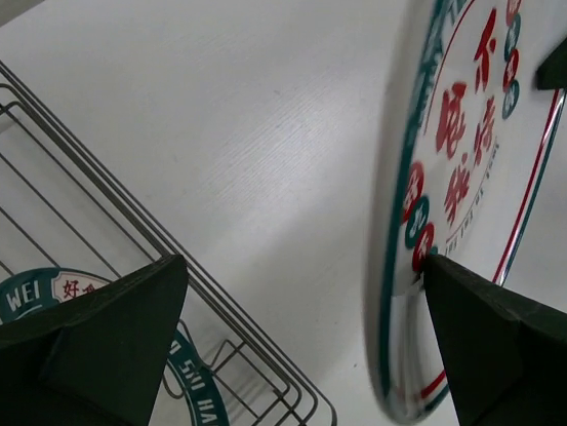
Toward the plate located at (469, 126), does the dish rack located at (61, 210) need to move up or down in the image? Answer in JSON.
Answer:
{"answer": "up"}
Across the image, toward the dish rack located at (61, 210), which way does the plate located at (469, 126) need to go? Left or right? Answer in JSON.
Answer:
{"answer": "left"}
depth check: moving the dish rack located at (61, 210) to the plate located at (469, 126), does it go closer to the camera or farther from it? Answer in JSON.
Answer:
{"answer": "closer"}
